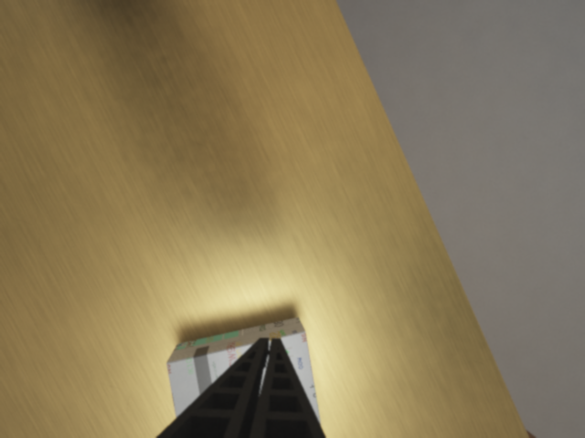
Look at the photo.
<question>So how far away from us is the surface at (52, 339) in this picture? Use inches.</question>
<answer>9.1 in.</answer>
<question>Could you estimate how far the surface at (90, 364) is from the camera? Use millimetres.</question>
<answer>236 mm.</answer>
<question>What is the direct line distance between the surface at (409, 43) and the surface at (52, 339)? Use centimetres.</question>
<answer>71.7 cm.</answer>
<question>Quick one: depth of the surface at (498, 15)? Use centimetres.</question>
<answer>41.1 cm.</answer>
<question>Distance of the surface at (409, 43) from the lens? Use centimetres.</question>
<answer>58.0 cm.</answer>
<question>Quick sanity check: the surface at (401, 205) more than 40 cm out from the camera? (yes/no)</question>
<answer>No.</answer>
